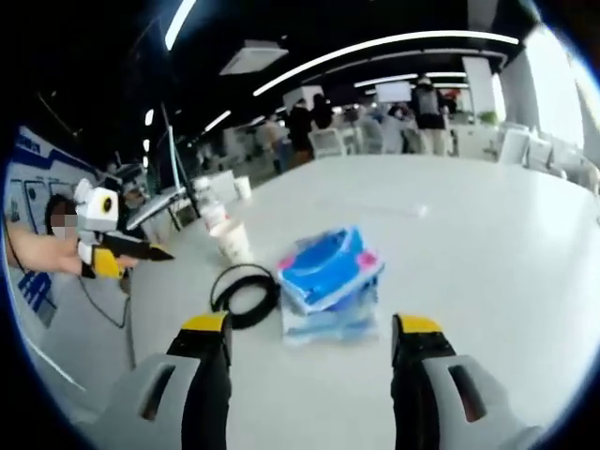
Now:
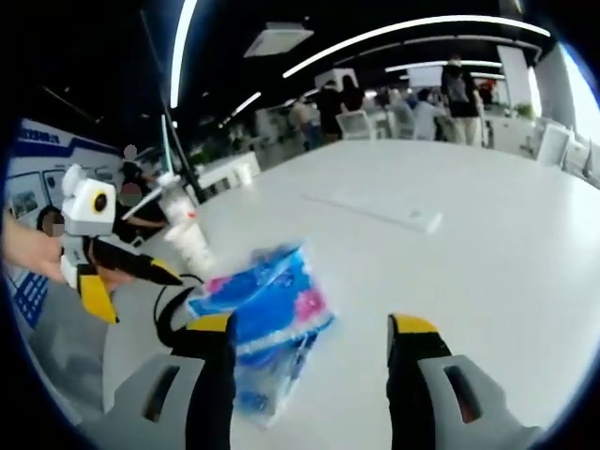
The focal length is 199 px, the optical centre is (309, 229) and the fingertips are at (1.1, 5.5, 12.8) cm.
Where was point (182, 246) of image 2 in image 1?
[228, 241]
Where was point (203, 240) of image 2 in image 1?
[246, 237]
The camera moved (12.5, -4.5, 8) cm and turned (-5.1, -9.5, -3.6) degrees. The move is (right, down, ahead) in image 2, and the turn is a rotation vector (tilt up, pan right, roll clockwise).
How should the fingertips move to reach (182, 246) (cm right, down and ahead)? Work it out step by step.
Match in image 1: (228, 241)
Lens distortion: too large to triangulate
Depth ≈ 26.8 cm
Right of the camera ≈ -20.2 cm
Down from the camera ≈ 2.6 cm
From the fingertips = (right, down, depth) - fingertips = (-20.2, 2.6, 26.8) - (1.1, 5.5, 12.8) = (-21.3, -2.9, 14.0) cm
Between the fingers? no
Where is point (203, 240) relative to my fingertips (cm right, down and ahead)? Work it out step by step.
Match in image 1: (246, 237)
Lens distortion: too large to triangulate
Depth ≈ 30.9 cm
Right of the camera ≈ -18.3 cm
Down from the camera ≈ 1.9 cm
From the fingertips = (right, down, depth) - fingertips = (-18.3, 1.9, 30.9) - (1.1, 5.5, 12.8) = (-19.4, -3.6, 18.1) cm
Between the fingers? no
